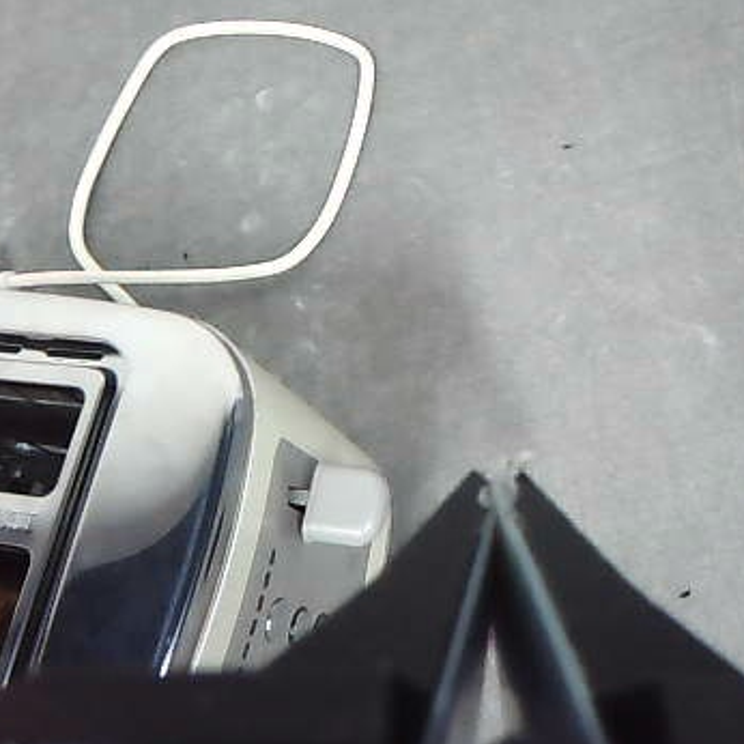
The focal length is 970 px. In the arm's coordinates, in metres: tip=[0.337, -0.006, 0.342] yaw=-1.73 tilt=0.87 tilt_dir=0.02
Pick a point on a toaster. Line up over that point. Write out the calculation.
Toaster: pixel (93, 454)
Where the gripper would land: (659, 709)
Error right in the picture: about -0.165 m
Error up in the picture: about 0.061 m
Picture right, in the arm's axes = (cos(yaw), sin(yaw)) = (cos(-1.73), sin(-1.73)) = (-0.159, -0.987)
Picture up, in the arm's axes = (-sin(yaw), cos(yaw)) = (0.987, -0.159)
Move = error right * picture right + error up * picture up = -0.165 * (-0.159, -0.987) + 0.061 * (0.987, -0.159) = (0.086, 0.153) m
Target = tip + move = (0.337, -0.006) + (0.086, 0.153) = (0.423, 0.147) m
Distance to move = sqrt(0.086^2 + 0.153^2) = 0.176 m
Lined up to begin with (within 0.02 m)? 0.176 >= 0.02, so no
